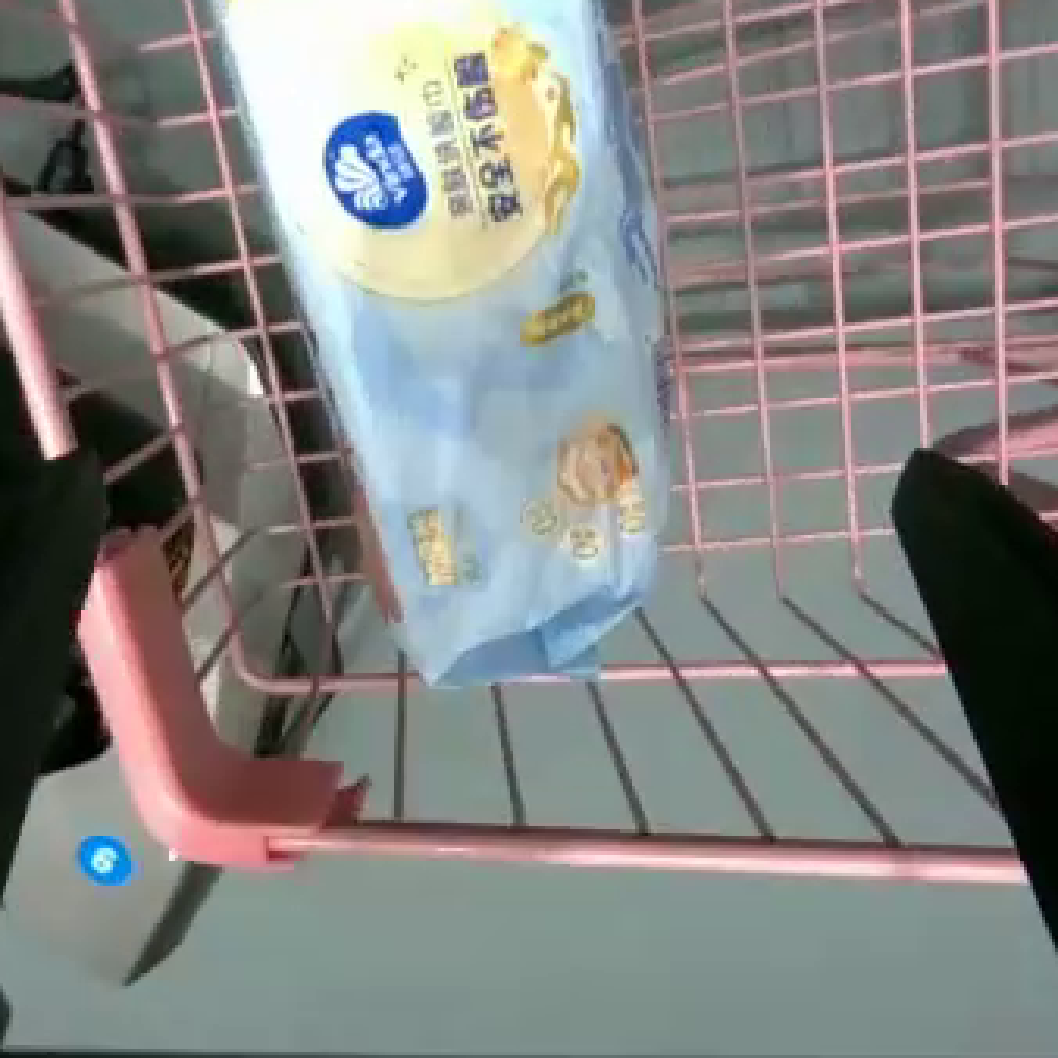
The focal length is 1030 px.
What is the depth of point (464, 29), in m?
0.227
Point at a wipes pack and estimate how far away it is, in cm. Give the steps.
Position in the image: (424, 67)
Edges: (317, 338), (656, 250)
Span in pixels = √((656 − 317)² + (338 − 250)²) = 350 px
Physical span ≈ 8.0 cm
Depth = focal length × physical span / span in pixels = 1030 × 8.0 / 350 = 23.5 cm
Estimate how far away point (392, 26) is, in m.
0.228
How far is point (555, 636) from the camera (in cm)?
24.6
